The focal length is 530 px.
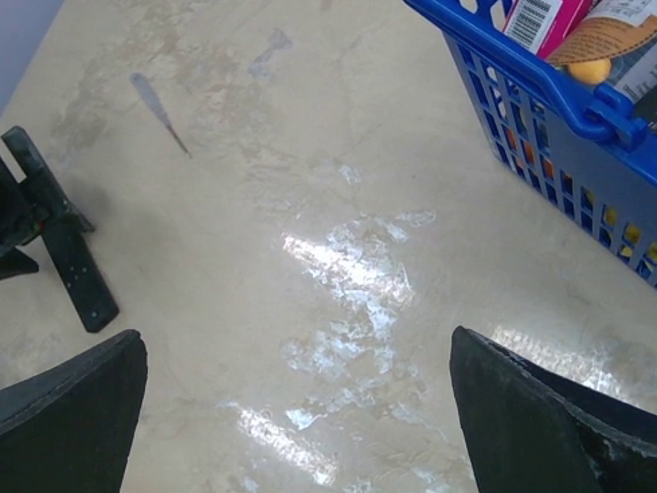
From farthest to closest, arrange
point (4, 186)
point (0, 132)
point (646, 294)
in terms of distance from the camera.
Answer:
point (0, 132)
point (4, 186)
point (646, 294)

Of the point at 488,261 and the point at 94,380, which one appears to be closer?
the point at 94,380

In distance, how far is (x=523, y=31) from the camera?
0.32m

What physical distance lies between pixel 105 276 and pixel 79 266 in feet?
0.10

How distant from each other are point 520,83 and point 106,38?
569mm

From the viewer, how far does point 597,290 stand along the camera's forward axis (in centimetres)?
37.6

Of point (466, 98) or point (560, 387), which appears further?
point (466, 98)

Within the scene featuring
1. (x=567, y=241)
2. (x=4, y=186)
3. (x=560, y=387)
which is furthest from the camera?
(x=4, y=186)

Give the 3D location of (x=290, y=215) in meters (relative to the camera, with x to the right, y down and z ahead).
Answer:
(-0.034, -0.027, 0.476)

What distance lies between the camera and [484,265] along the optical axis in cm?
40.7

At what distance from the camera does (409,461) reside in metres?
0.38

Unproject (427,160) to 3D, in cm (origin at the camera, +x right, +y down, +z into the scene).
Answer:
(8.2, -7.1, 44.9)

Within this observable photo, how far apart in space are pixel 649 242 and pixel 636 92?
0.09m

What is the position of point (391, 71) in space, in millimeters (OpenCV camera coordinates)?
(56, -156, 486)

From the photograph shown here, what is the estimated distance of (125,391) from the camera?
126mm

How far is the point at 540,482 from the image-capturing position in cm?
9.1

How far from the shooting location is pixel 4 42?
666mm

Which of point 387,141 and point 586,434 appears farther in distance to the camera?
point 387,141

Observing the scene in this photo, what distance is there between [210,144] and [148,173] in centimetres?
7.6

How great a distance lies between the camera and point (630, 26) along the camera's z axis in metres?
0.26

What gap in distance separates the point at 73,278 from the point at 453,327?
1.243ft

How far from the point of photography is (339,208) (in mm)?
462

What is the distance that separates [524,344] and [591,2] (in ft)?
0.71
